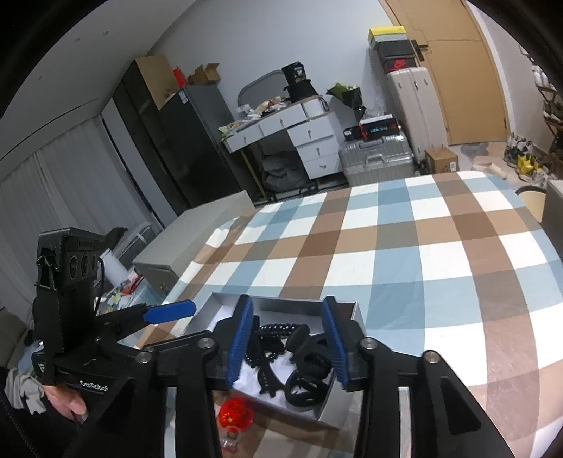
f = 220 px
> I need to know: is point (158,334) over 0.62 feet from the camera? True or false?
true
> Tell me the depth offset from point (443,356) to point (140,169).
Around 7.4 feet deeper.
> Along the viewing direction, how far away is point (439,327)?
The depth is 0.5 feet.
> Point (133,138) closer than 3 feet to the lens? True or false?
false
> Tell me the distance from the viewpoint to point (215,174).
It's 6.6 feet away.
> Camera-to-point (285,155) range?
Depth: 6.3 feet.
